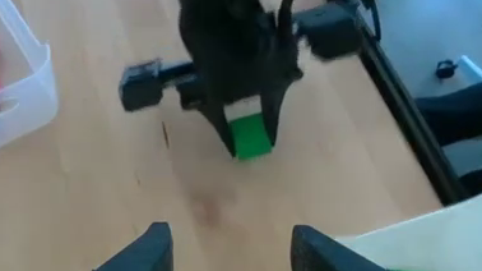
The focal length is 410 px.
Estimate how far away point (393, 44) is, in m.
1.53
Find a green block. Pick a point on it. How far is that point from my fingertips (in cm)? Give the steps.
Where the fingertips would meet: at (234, 244), depth ≈ 11.0 cm
Green block: at (250, 136), depth ≈ 36.3 cm
Forward = object depth - fingertip depth = 36.3 - 11.0 = 25.3 cm
Right of the fingertips ≈ 3.8 cm
Down from the fingertips ≈ -5.0 cm
Total distance = √(forward² + right² + down²) = √(25.3² + 3.8² + (-5.0)²) = 26.1 cm
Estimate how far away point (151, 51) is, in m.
0.42
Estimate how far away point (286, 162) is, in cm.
39.2
